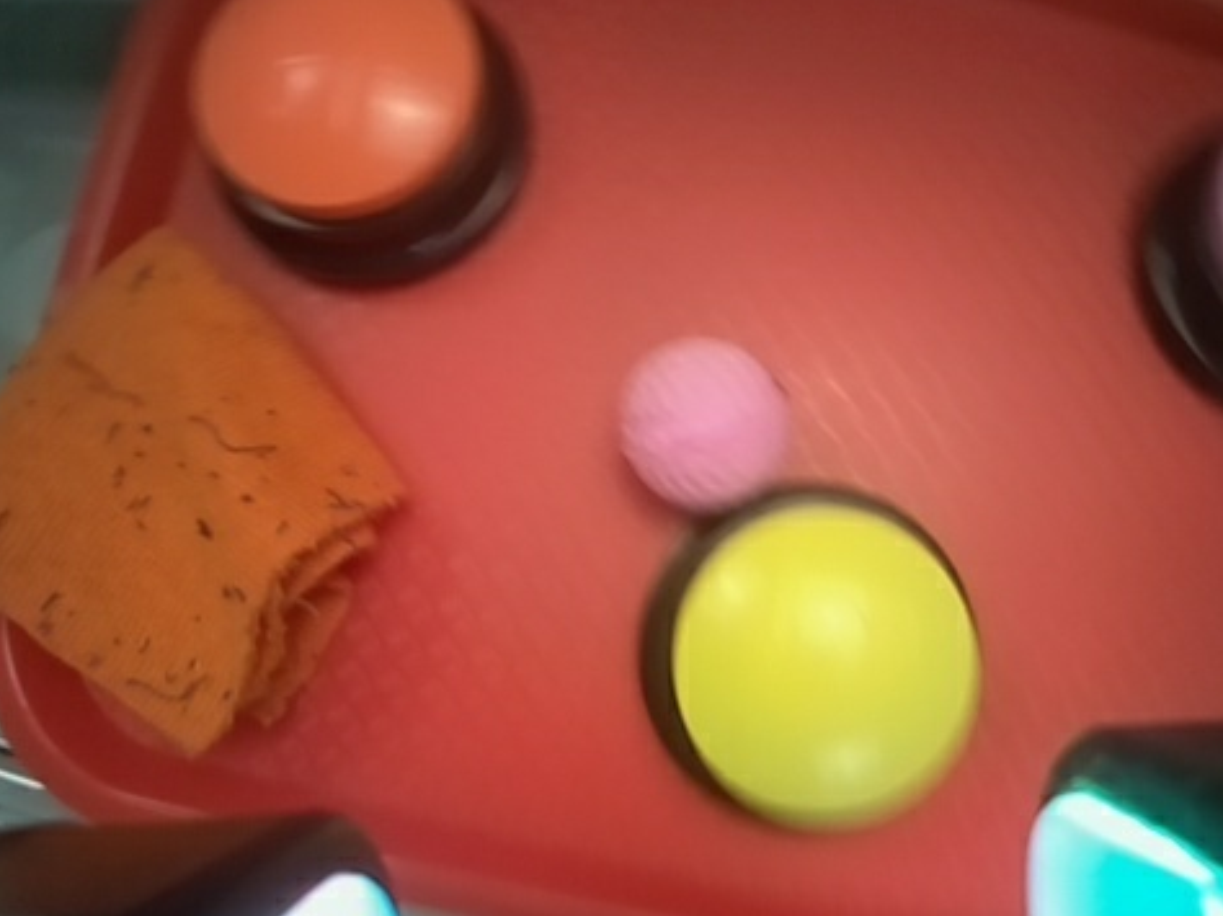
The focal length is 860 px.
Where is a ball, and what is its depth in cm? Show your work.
Pixel: (703, 419)
Edge pixels: (655, 351), (748, 491)
Size in the image = √((748 - 655)² + (491 - 351)²) = 168 px
Actual size ≈ 4.3 cm
Depth = focal length × actual size / size in the image = 860 × 4.3 / 168 = 22.0 cm
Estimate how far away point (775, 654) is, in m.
0.21
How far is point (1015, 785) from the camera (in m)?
0.24
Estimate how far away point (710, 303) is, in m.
0.24
